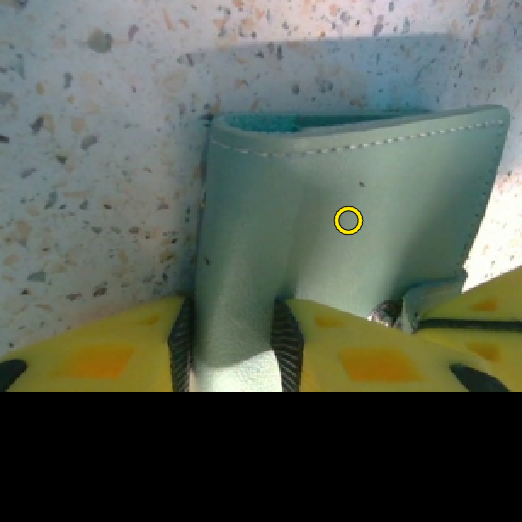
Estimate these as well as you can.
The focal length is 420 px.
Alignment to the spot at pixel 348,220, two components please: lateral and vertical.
0.9 in right, 1.0 in up.
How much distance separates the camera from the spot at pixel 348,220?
3.3 in.
